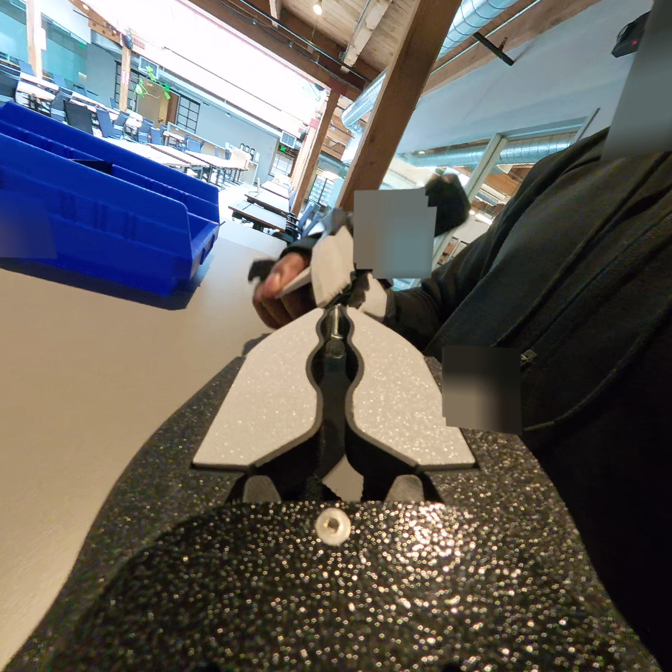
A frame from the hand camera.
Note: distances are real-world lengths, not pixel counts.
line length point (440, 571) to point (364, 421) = 3.4 centimeters.
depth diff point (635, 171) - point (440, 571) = 17.6 centimeters.
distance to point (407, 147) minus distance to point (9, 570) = 442.8 centimeters.
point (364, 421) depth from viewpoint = 7.4 centimeters.
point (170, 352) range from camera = 24.1 centimeters.
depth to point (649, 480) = 14.7 centimeters.
